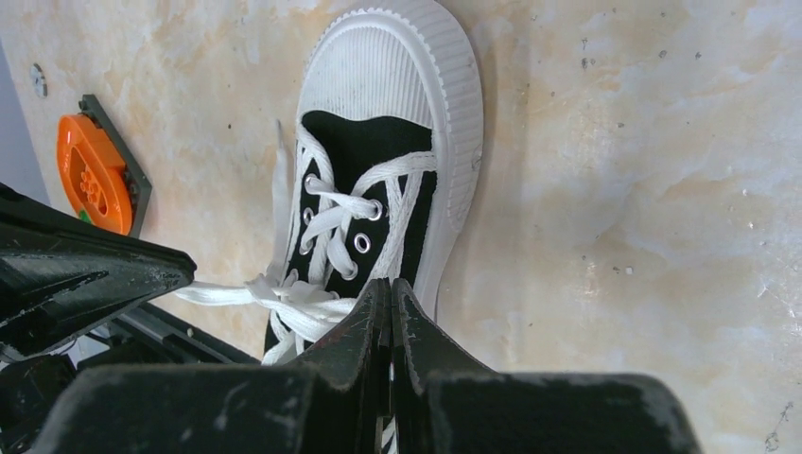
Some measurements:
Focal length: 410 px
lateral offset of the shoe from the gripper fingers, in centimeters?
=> left by 0.8
